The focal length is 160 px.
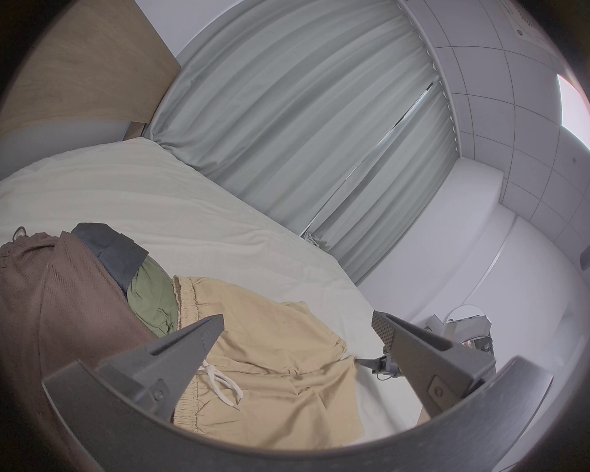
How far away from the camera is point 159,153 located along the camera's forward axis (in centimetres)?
63.9

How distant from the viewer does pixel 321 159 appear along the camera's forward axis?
1133 mm

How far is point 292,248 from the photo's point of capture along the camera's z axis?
1016 mm

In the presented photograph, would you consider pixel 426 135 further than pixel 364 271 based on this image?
No

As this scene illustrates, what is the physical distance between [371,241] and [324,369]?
1734 mm

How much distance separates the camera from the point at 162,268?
0.268 m

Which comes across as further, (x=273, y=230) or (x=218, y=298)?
(x=273, y=230)

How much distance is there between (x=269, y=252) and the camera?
0.730 m

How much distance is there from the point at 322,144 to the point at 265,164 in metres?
0.444

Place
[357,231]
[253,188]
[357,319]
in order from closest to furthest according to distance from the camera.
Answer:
[357,319]
[253,188]
[357,231]

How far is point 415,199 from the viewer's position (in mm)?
1691

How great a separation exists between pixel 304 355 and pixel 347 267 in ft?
5.483

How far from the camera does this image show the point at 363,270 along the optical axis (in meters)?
2.027

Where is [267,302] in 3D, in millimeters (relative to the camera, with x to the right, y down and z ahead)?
(-65, 156, 354)

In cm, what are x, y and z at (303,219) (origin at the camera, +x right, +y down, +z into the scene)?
(7.7, -14.7, 139.7)

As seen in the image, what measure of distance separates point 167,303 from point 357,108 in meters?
1.513

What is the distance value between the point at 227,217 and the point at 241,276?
359mm

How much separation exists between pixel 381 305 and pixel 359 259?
77.4 cm

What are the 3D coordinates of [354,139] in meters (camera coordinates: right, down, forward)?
(0.478, -0.783, 1.116)

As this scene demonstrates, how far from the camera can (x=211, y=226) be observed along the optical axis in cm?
53.5

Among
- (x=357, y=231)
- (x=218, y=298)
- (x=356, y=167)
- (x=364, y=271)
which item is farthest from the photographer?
(x=364, y=271)

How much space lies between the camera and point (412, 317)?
66.78 inches
